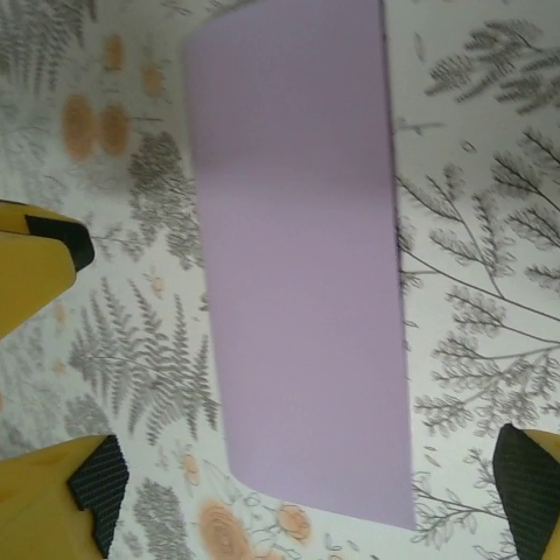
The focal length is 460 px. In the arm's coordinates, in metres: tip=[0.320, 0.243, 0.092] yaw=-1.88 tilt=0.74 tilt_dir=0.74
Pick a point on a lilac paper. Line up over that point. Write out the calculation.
Lilac paper: at (286, 76)
Spot straight below the gripper: (449, 368)
Offset right in the image: about -0.063 m
Offset up in the image: about 0.107 m
Image right, in the arm's axes = (cos(yaw), sin(yaw)) = (cos(-1.88), sin(-1.88)) = (-0.304, -0.953)
Image up, in the arm's axes = (-sin(yaw), cos(yaw)) = (0.953, -0.304)
Move = offset right * image right + offset up * image up = -0.063 * (-0.304, -0.953) + 0.107 * (0.953, -0.304) = (0.121, 0.028) m
Goal = tip + move = (0.320, 0.243) + (0.121, 0.028) = (0.441, 0.271) m
Distance to move = sqrt(0.121^2 + 0.028^2) = 0.124 m
Lined up before the move (within 0.02 m)? 0.124 >= 0.02, so no
